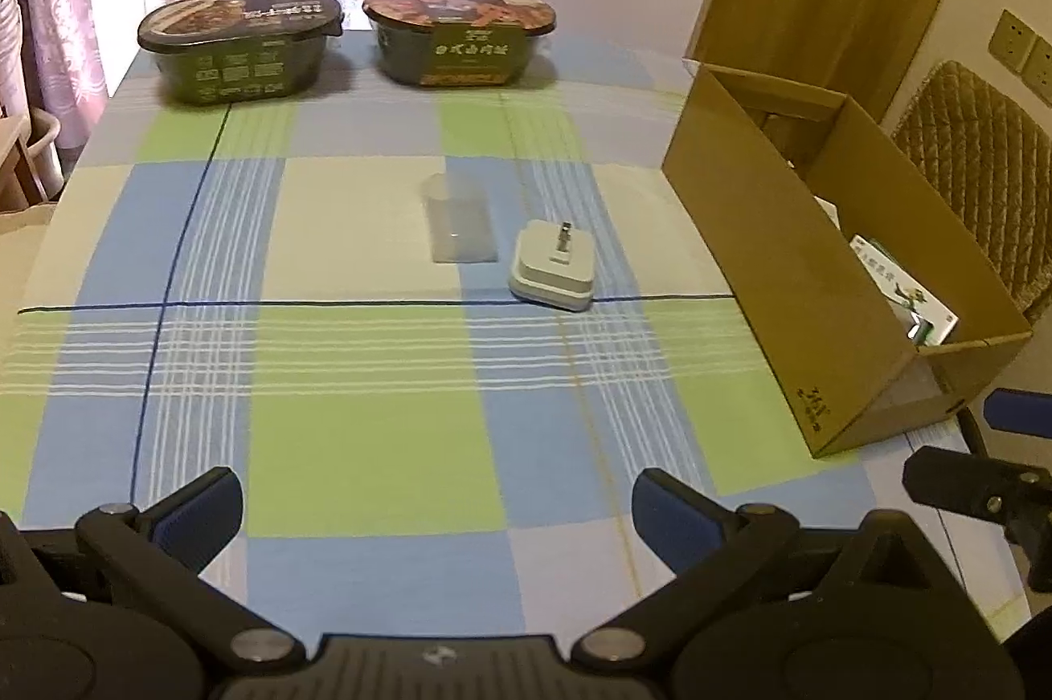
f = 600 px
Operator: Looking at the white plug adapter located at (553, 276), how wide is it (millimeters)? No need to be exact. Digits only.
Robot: 62
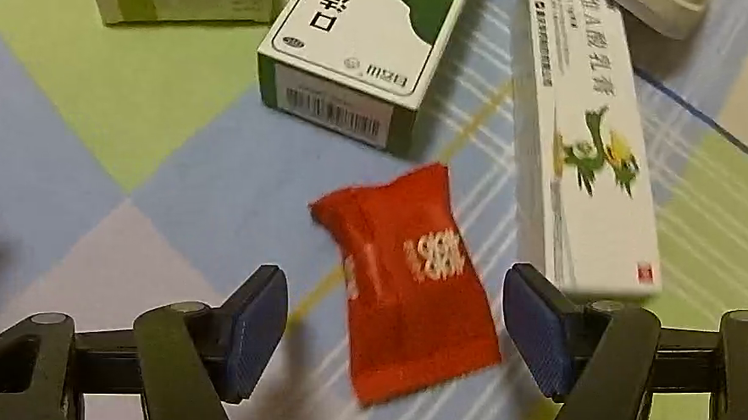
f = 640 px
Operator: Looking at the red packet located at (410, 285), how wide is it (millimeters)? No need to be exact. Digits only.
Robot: 39
